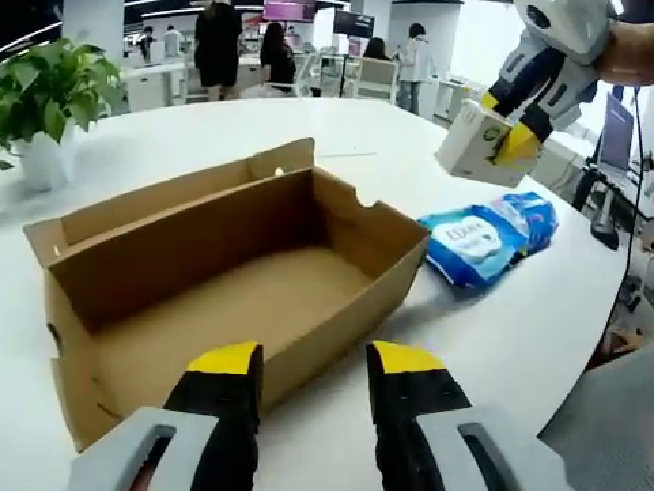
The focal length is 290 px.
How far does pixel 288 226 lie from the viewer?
1.071 feet

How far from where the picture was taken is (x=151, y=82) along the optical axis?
87.35 inches

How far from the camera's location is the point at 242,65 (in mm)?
2527

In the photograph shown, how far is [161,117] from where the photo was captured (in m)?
0.738

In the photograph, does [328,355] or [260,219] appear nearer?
[328,355]

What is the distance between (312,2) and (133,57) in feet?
10.904

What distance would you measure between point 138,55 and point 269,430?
18.687ft

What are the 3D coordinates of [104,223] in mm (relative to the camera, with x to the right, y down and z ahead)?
(-283, -21, 285)

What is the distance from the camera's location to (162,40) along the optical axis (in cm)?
377.0

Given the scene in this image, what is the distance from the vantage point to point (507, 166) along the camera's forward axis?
0.750 ft

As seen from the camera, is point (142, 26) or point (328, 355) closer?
point (328, 355)

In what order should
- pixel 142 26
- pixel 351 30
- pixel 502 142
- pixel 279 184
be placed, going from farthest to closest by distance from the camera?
1. pixel 142 26
2. pixel 351 30
3. pixel 279 184
4. pixel 502 142

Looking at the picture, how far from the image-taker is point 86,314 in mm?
186

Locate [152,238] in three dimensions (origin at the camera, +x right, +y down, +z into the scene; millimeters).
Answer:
(-147, -3, 211)

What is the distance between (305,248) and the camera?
0.335 metres

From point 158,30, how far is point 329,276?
6770 millimetres

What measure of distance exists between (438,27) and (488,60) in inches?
56.71

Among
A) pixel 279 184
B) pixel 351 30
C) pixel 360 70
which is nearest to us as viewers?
pixel 279 184

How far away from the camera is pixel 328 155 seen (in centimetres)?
57.0

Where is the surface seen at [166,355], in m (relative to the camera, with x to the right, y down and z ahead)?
(-0.135, 0.097, 0.205)

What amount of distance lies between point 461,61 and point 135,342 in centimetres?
610.6

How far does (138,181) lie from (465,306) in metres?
0.536

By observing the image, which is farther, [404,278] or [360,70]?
[360,70]
